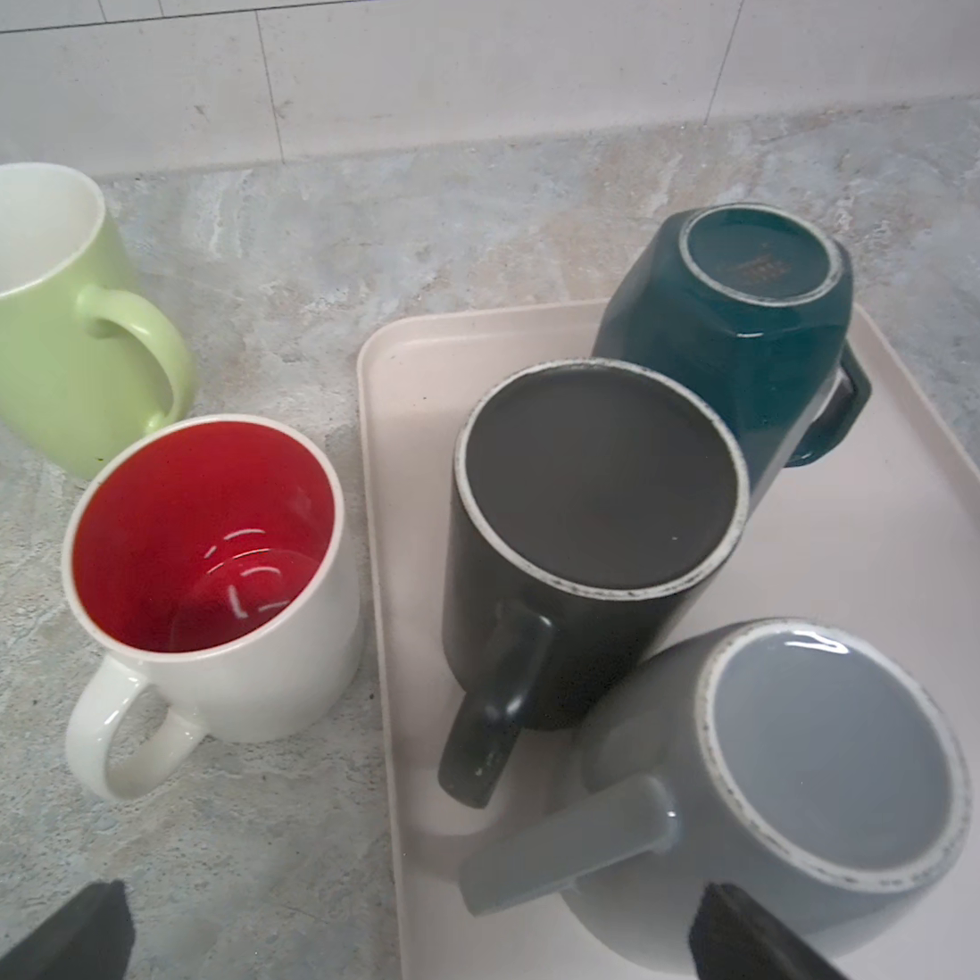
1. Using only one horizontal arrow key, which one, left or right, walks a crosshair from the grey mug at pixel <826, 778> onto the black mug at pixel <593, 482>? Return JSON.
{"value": "left"}
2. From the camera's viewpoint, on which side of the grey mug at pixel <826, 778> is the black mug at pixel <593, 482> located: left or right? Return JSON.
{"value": "left"}
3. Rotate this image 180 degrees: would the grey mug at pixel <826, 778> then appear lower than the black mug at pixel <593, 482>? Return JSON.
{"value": "no"}
